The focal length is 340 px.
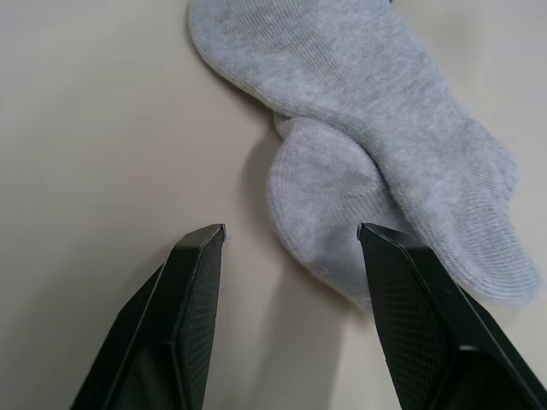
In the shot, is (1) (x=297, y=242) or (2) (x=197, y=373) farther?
(1) (x=297, y=242)

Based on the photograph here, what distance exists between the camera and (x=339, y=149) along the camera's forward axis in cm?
11.7

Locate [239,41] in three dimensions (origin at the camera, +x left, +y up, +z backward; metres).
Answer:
(0.013, 0.064, -0.130)

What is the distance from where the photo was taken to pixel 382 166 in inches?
4.60

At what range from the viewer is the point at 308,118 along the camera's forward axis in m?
0.119

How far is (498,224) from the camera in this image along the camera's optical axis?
11.9 cm

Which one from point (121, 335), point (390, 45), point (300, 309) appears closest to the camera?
point (121, 335)

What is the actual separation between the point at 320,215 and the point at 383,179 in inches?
1.04

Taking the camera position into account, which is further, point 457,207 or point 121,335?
point 457,207

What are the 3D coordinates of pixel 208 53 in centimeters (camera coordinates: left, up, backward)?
(2.4, 5.8, -12.7)

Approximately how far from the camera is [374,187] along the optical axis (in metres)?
0.116

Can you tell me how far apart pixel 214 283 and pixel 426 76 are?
122 mm

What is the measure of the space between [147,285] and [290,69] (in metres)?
0.096

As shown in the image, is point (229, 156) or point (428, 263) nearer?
point (428, 263)

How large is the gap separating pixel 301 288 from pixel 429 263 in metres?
0.043

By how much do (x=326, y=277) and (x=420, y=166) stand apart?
54 mm

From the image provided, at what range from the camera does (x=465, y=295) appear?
6.5cm

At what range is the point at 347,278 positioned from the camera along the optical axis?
0.105 meters

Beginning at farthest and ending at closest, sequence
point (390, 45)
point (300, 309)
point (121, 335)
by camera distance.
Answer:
point (390, 45)
point (300, 309)
point (121, 335)

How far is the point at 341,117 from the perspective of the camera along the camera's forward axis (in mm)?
121

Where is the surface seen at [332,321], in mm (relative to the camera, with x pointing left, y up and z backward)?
(-19, -37, -102)

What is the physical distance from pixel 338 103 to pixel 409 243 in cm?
6.6

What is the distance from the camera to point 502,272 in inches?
4.34
